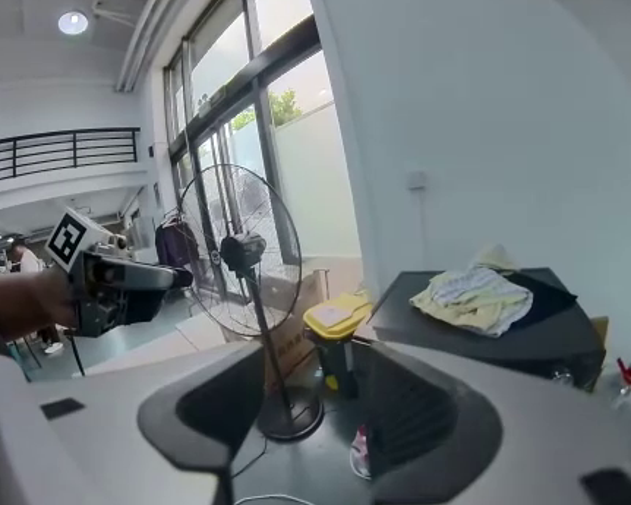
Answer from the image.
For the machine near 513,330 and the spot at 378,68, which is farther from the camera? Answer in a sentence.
Of the pair the machine near 513,330 and the spot at 378,68, the one farther out is the spot at 378,68.
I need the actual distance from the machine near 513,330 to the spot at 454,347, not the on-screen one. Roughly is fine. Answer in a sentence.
The distance of the machine near 513,330 from the spot at 454,347 is about 0.15 m.
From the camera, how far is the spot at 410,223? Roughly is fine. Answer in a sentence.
The spot at 410,223 has a depth from the camera of 1.11 m.
